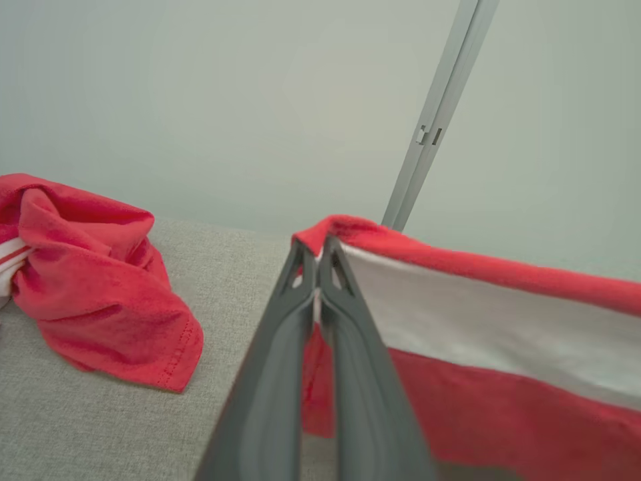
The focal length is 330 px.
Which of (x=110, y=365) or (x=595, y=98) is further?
(x=595, y=98)

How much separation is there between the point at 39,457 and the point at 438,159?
0.71m

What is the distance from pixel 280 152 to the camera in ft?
2.03

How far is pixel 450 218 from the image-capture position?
754mm

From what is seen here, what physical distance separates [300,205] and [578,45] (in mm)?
590

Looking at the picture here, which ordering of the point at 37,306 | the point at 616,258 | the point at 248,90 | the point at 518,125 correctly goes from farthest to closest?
the point at 616,258 > the point at 518,125 > the point at 248,90 > the point at 37,306

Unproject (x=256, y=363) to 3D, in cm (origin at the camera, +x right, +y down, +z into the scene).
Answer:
(-1.2, 2.4, 6.3)

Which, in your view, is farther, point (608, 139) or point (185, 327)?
point (608, 139)

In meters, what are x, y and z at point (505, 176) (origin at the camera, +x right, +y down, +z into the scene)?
(0.390, -0.137, 0.708)

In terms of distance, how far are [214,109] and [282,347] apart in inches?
23.23

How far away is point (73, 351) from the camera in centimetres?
19.3

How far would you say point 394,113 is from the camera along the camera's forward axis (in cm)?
60.8

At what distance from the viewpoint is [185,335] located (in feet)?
0.66

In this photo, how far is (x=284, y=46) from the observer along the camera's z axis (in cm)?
52.7

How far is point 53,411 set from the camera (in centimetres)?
17.5

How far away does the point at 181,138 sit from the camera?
1.919 ft

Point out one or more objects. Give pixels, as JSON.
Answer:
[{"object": "garment", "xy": [515, 347]}]

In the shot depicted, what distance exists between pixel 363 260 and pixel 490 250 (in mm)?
803
